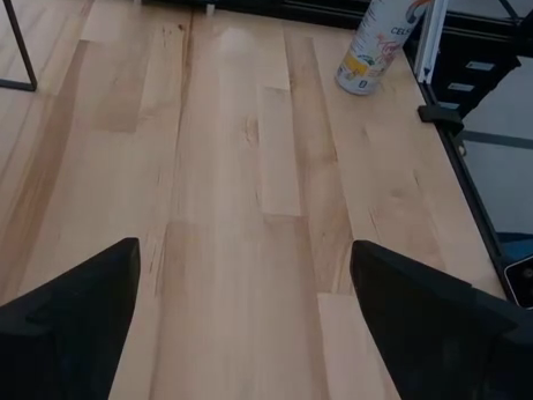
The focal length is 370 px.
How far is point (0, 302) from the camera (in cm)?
28.9
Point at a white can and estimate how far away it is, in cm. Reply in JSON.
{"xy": [399, 2], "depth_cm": 39.4}
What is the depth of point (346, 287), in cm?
34.2
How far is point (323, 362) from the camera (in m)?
0.302
